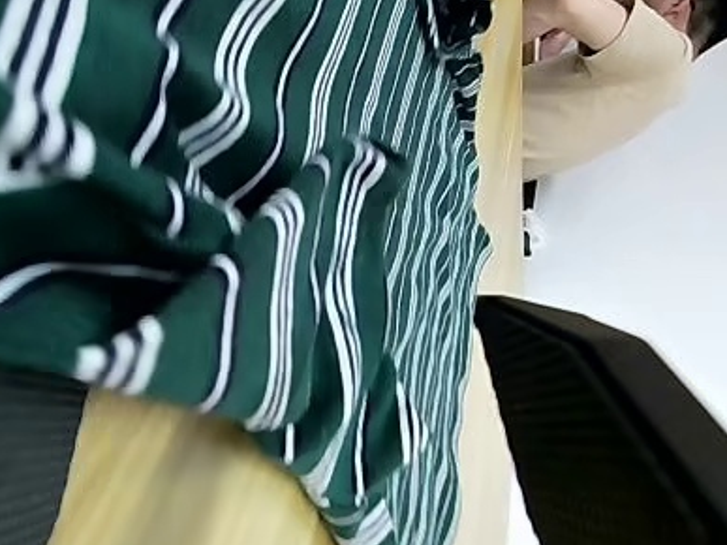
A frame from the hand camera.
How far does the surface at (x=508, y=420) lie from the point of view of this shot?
Depth: 0.094 meters.

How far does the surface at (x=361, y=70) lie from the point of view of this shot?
Depth: 0.192 meters.

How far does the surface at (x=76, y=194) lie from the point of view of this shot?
Depth: 0.079 meters.

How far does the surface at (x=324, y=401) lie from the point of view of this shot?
Depth: 0.165 meters.

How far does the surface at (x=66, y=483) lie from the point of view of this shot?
Depth: 0.079 meters.

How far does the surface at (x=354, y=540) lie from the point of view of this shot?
Depth: 0.181 meters.

